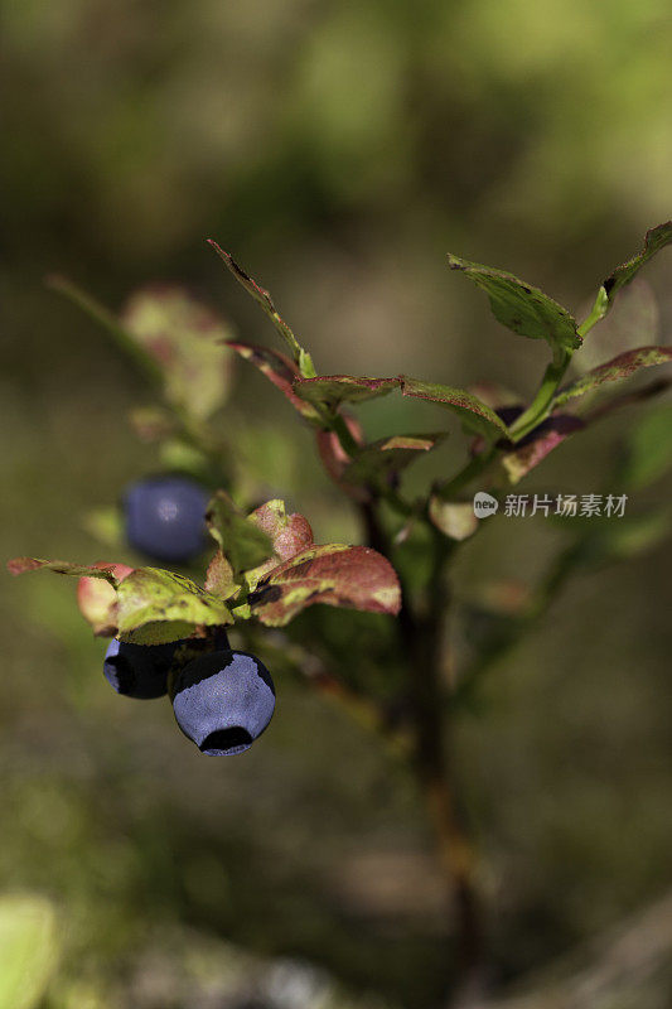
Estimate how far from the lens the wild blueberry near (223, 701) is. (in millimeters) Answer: approximately 96 mm
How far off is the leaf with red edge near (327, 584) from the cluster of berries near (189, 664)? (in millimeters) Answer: approximately 14 mm
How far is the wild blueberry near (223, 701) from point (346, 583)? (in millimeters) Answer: approximately 12 mm
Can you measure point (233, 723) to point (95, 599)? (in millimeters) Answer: approximately 14 mm
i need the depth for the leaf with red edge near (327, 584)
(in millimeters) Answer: approximately 94 mm
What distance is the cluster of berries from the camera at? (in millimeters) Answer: approximately 101 mm
